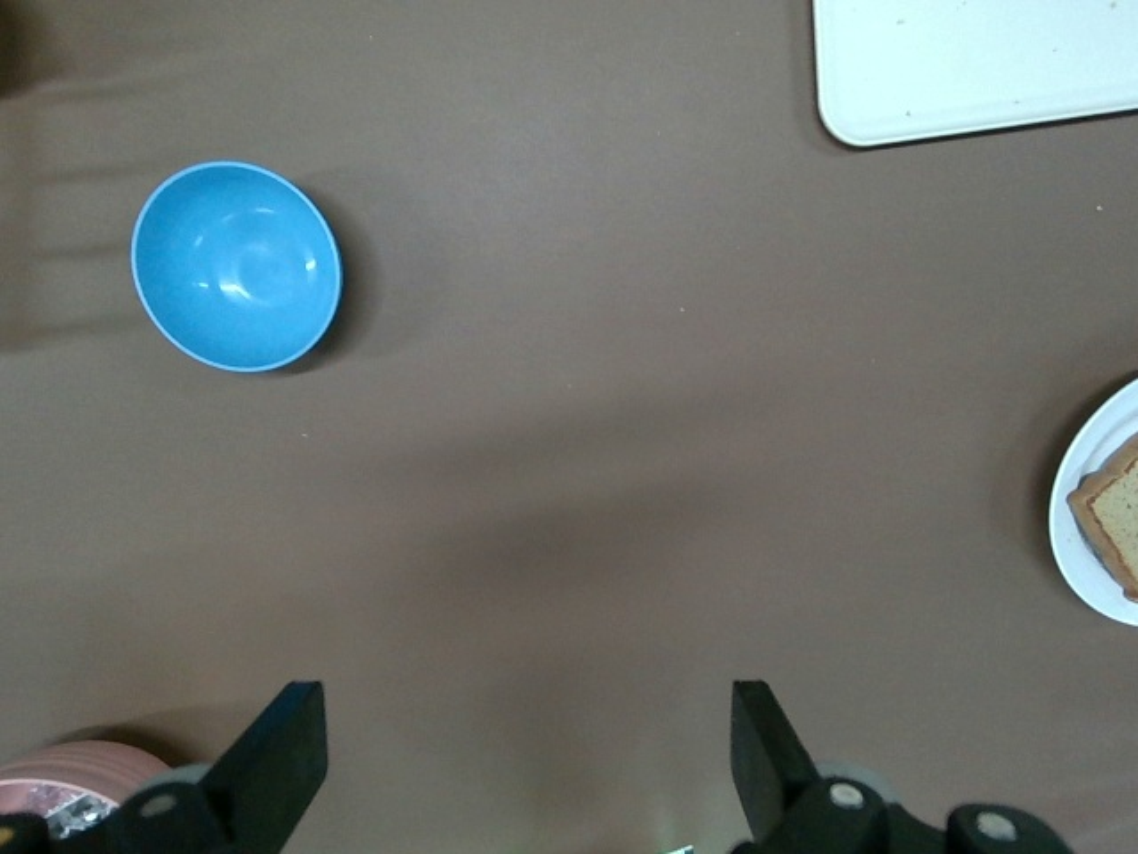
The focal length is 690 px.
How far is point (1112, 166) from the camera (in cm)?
50.6
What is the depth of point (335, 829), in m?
0.62
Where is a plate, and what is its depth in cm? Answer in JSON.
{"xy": [1112, 426], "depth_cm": 53.5}
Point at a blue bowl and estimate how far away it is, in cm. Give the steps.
Position in the image: (235, 258)
Opposite edges: (166, 335), (305, 197)
Size in the image = sqrt((305 - 166)^2 + (335 - 197)^2) = 196 px
Physical size: about 13.4 cm
Depth = focal length * physical size / size in the image = 690 * 13.4 / 196 = 47.2 cm
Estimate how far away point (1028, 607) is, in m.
0.59
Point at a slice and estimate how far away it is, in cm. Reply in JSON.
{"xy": [1105, 502], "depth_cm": 53.2}
